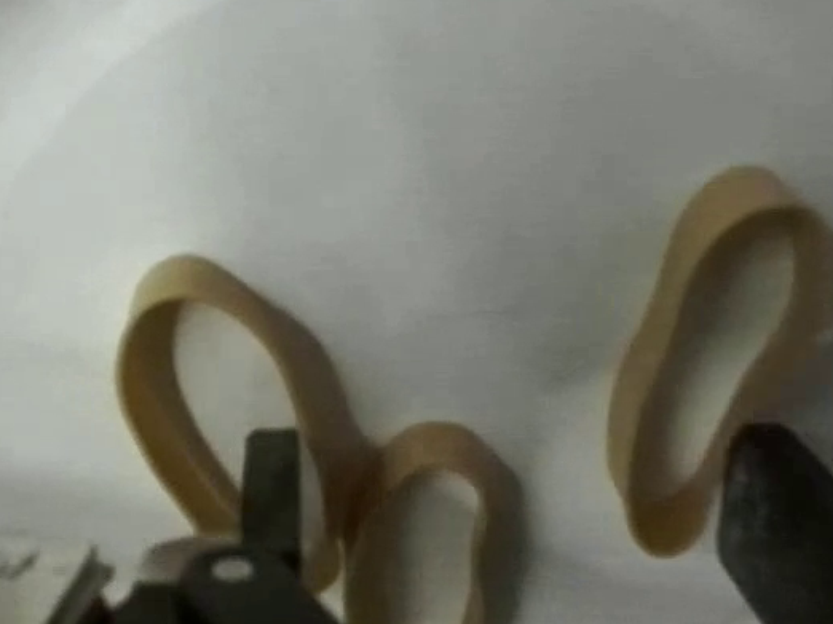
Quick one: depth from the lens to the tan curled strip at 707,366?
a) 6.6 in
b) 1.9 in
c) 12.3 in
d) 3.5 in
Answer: a
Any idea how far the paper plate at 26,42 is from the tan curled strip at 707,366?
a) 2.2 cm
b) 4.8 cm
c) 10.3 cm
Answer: c
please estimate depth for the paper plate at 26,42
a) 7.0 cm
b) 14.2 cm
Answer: b
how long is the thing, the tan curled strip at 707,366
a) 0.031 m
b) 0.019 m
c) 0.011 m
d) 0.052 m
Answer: d
